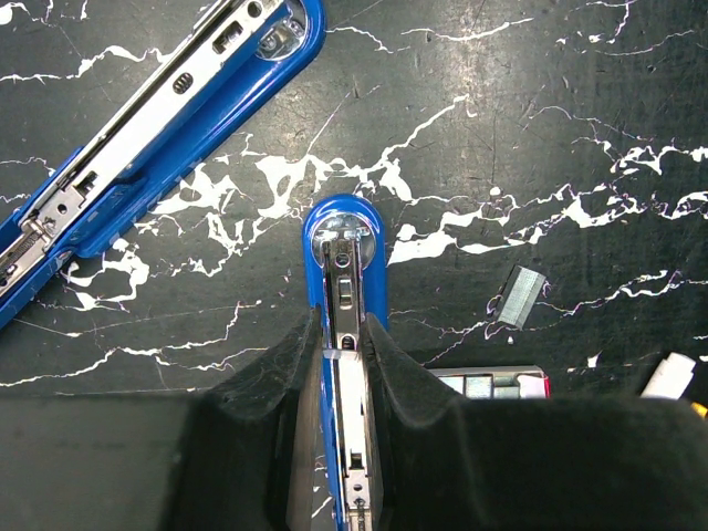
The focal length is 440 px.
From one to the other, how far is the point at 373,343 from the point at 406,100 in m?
0.120

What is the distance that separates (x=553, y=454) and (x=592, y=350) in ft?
0.687

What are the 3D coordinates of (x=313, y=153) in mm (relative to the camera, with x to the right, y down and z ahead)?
(-14, -51, 191)

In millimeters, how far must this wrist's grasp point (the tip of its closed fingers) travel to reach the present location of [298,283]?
60

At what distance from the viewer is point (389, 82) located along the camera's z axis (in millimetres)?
184

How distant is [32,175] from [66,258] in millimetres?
45

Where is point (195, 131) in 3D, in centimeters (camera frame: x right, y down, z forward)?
(-6.4, -5.8, 18.3)

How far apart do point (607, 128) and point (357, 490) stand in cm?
19.8

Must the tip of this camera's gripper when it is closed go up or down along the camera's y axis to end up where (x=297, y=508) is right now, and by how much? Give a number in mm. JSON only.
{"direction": "down", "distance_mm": 22}

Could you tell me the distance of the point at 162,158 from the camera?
0.605 feet

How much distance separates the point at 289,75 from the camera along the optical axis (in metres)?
0.180

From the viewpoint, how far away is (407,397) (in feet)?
0.253

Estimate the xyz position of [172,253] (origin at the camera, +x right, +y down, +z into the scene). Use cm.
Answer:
(-8.1, -0.7, 20.2)

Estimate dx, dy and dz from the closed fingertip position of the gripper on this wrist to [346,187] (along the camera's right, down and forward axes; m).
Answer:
(0.002, -0.055, 0.045)

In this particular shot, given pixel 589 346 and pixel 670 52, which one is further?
pixel 589 346

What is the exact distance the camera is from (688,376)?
20.2 cm

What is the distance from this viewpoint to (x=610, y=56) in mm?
181

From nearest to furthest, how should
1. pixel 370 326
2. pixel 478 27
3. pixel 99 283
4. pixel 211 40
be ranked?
pixel 370 326 → pixel 211 40 → pixel 478 27 → pixel 99 283

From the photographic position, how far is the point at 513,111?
0.186 meters

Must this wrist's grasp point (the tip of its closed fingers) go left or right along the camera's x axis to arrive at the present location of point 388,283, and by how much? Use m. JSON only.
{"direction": "right", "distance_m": 0.022}

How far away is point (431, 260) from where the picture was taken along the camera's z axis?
0.201m

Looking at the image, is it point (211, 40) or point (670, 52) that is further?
point (670, 52)

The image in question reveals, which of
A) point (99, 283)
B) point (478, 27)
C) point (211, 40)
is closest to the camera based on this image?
point (211, 40)

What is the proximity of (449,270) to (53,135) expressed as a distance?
0.188m

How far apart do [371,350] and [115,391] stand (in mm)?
172

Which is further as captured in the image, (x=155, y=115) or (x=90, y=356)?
(x=90, y=356)

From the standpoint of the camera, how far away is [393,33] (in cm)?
18.0
